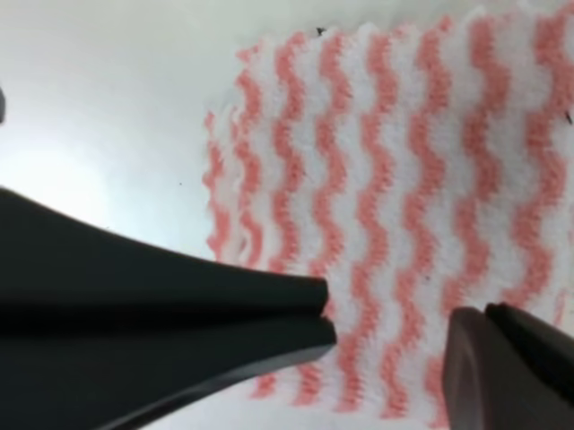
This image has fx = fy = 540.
Operator: Work out how far point (76, 188) is from the camera's viewpoint. Give it in cm. Return JSON.
Robot: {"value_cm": 23.8}
Operator: What's the z-distance of point (519, 257) from the camera? Give it in cm. Return JSON.
Robot: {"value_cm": 14.5}
Operator: Range to point (280, 22)? Give it in cm. Return JSON.
Robot: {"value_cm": 17.5}
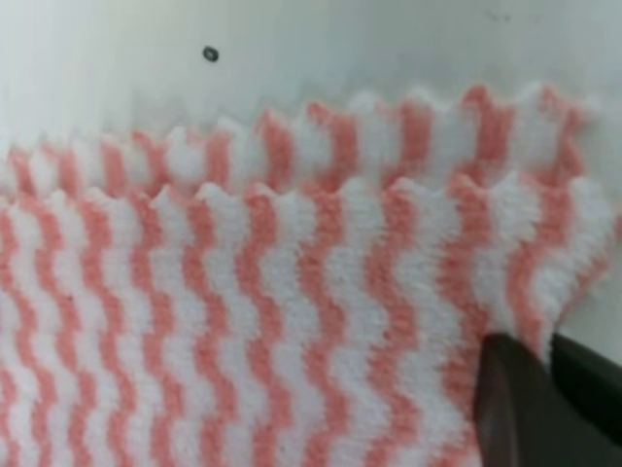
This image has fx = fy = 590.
Operator: Work out how far point (586, 160) is from the camera's viewpoint. Give it in cm. Return JSON.
Robot: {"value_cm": 12.1}
Operator: What's the z-distance of point (201, 169) from the camera? Give it in cm. Return JSON.
Robot: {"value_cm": 15.0}
Operator: Range to point (156, 265)? Give it in cm. Return JSON.
Robot: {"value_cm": 15.8}
